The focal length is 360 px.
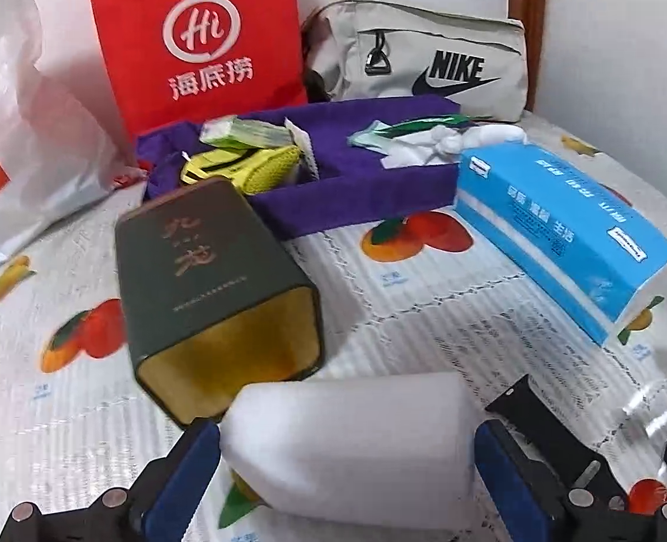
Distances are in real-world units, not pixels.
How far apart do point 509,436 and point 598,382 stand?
0.121 metres

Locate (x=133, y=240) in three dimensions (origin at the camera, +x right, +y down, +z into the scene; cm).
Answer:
(-10.4, -1.9, 17.0)

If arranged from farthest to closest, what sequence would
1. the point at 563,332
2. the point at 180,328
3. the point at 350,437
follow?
the point at 563,332 → the point at 180,328 → the point at 350,437

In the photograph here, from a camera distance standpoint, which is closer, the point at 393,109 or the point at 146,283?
the point at 146,283

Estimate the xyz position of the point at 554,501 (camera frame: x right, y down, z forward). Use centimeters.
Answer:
(5.0, 5.0, 5.8)

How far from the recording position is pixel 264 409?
10.8cm

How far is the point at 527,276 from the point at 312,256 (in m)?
0.149

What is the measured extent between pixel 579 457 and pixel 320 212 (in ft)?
0.726

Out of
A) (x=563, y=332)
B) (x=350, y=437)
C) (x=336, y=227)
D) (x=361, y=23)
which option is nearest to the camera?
(x=350, y=437)

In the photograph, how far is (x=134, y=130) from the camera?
0.362 metres

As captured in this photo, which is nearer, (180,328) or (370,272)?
(180,328)

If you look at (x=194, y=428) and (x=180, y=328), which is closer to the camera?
(x=194, y=428)

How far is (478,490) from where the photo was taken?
0.124m

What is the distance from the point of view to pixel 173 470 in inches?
2.95

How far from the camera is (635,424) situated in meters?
0.133

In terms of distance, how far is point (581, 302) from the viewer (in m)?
0.181

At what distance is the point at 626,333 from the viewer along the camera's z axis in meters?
0.179

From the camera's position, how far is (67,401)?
0.166 m

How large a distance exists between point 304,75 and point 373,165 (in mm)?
190

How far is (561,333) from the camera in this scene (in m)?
0.185

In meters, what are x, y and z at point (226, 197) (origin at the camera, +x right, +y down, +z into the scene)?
(-0.058, -0.041, 0.190)

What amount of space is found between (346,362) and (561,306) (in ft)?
0.472

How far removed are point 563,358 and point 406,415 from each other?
13.5cm
